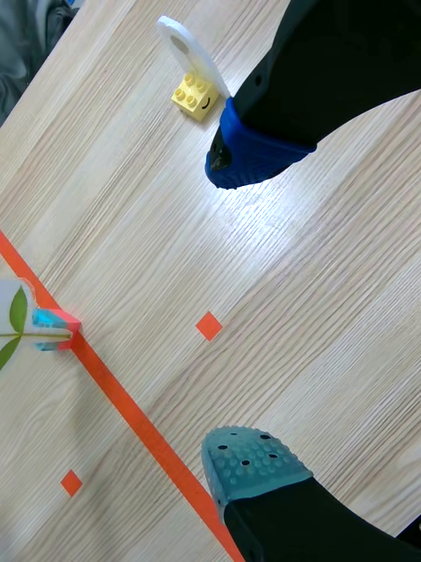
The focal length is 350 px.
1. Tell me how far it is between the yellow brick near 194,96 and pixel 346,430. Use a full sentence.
The estimated distance from pixel 346,430 to the yellow brick near 194,96 is 333 mm.
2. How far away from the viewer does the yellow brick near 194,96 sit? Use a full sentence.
The distance from the camera to the yellow brick near 194,96 is 341 mm.
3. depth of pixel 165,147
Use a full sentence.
The distance from the camera to pixel 165,147 comes out to 364 mm.
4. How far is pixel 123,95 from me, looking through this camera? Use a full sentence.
The depth of pixel 123,95 is 395 mm.
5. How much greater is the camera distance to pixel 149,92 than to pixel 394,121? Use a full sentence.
The range offset of pixel 149,92 beyond pixel 394,121 is 97 mm.
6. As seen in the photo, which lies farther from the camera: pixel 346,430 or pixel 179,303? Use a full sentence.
When pixel 346,430 and pixel 179,303 are compared by camera distance, the farther is pixel 179,303.
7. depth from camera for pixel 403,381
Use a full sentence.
The camera sees pixel 403,381 at a depth of 256 mm.
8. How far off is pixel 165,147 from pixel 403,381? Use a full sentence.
The actual distance between pixel 403,381 and pixel 165,147 is close to 309 mm.
